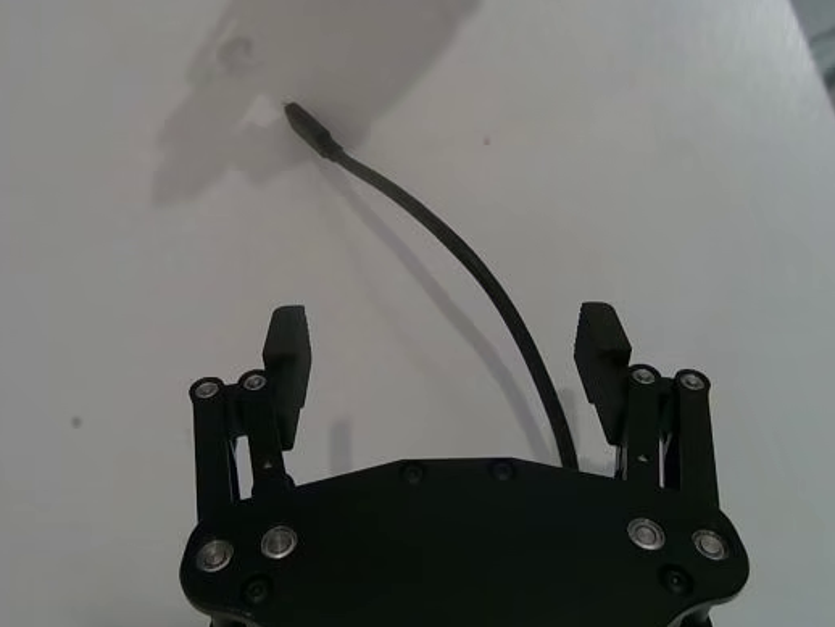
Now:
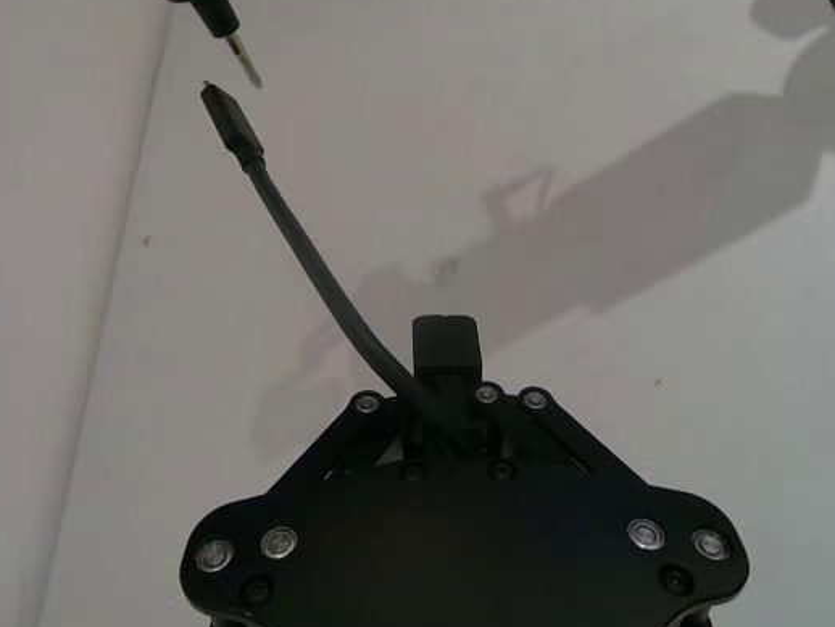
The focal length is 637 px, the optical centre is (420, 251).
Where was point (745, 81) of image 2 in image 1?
out of view
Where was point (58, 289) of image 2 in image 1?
out of view
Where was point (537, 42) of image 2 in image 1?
out of view
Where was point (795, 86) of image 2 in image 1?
out of view
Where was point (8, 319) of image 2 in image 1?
out of view
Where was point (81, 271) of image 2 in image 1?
out of view
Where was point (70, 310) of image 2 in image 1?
out of view
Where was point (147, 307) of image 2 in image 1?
out of view
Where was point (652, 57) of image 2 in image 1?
out of view
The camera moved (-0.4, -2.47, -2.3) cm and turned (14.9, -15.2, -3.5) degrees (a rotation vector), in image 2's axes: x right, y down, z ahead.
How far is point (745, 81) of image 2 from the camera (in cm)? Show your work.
Same point in image 1: out of view, so can't triangulate
Depth ≈ 32.6 cm
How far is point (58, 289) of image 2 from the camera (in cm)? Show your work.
Same point in image 1: out of view, so can't triangulate
Depth ≈ 56.8 cm
